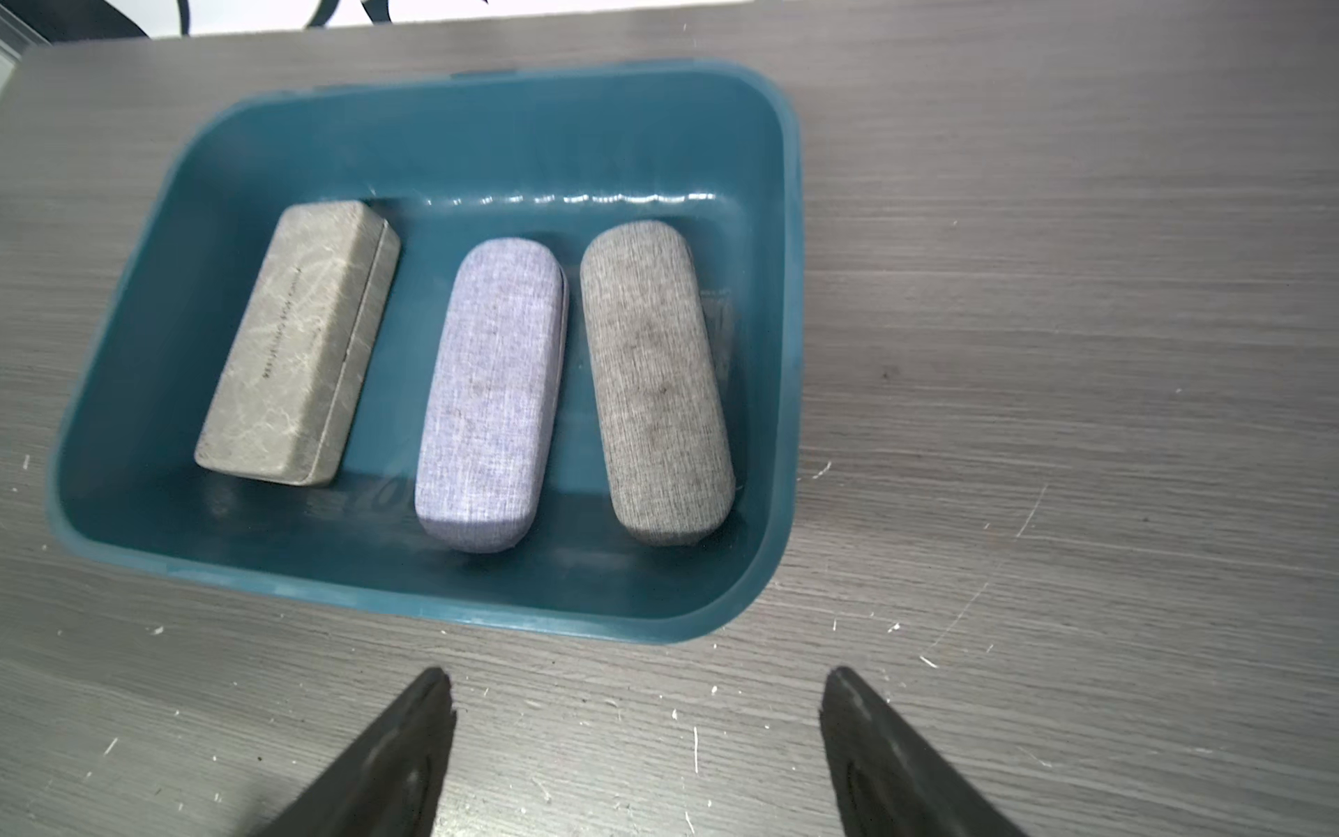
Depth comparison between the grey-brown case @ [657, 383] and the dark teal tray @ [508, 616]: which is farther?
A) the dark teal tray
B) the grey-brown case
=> B)
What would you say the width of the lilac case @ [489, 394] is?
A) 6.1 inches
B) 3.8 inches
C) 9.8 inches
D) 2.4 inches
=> D)
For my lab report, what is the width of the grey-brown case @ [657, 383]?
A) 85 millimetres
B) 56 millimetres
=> B)
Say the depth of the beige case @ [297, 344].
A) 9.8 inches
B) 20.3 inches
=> A)
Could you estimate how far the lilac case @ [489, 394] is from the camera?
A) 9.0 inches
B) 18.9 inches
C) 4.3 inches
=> A)
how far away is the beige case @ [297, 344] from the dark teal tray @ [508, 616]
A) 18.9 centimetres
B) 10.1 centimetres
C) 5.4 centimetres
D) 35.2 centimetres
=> A)
